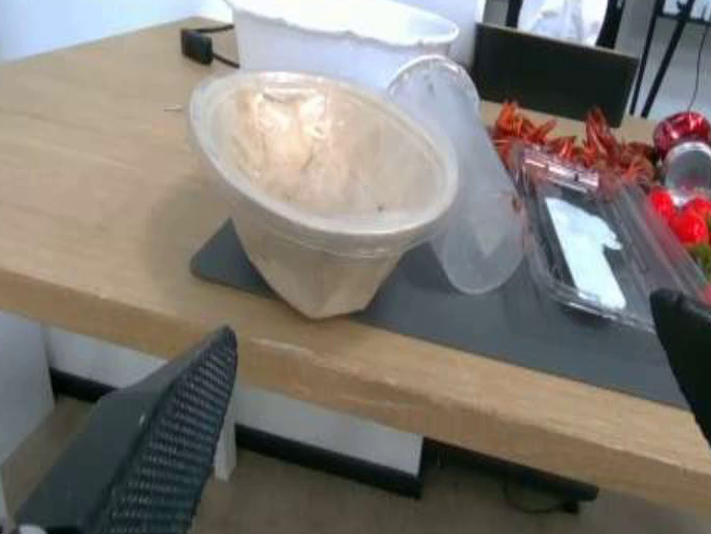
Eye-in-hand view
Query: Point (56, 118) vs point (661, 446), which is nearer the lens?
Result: Point (661, 446).
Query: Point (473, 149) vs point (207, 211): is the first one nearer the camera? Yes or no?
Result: Yes.
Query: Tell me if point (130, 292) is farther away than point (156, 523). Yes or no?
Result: Yes.
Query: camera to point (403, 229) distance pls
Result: Roughly 0.209 meters.
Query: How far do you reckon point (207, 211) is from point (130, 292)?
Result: Roughly 0.089 meters.
